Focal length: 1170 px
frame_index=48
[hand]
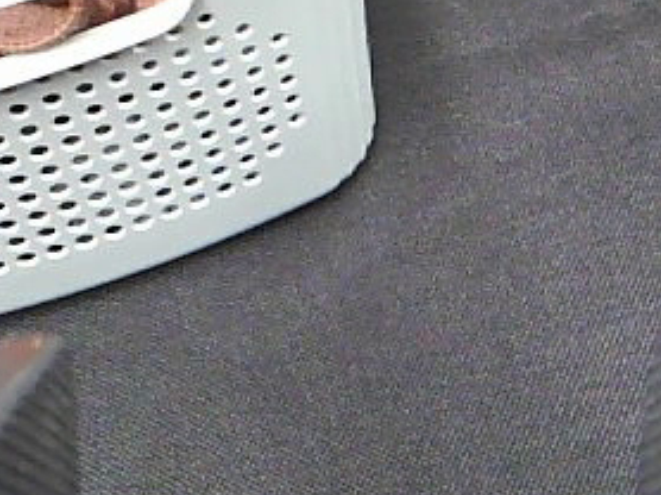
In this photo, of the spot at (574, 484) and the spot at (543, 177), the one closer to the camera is the spot at (574, 484).
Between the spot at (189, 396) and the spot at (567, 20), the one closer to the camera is the spot at (189, 396).
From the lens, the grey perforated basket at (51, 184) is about 384 millimeters away.
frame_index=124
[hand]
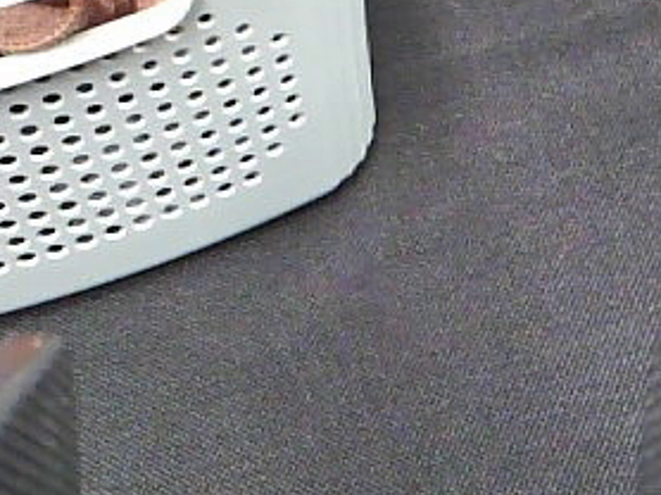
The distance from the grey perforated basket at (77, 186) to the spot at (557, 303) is 171 millimeters.
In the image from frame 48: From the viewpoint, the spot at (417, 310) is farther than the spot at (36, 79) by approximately 81 millimeters.
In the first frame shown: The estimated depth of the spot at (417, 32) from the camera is 499 millimeters.
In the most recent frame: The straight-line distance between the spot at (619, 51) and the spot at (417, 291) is 141 millimeters.
